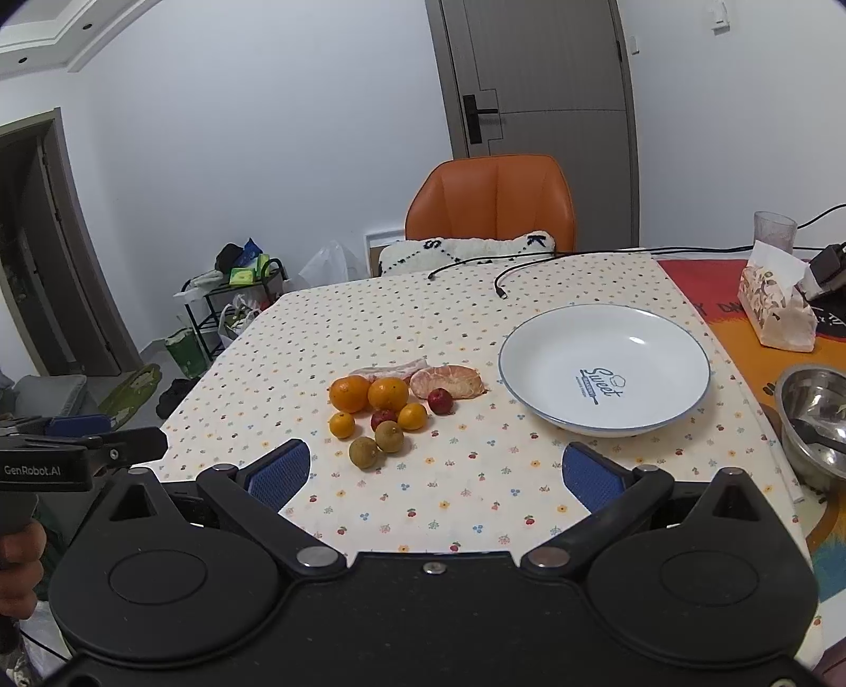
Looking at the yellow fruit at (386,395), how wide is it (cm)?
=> Approx. 4.0 cm.
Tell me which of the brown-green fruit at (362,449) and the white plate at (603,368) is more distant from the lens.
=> The white plate.
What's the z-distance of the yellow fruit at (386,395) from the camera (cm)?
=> Approx. 37.3 cm.
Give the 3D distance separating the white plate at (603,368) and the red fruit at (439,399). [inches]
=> Approx. 6.8 in.
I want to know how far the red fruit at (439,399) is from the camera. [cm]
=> Approx. 37.0 cm.
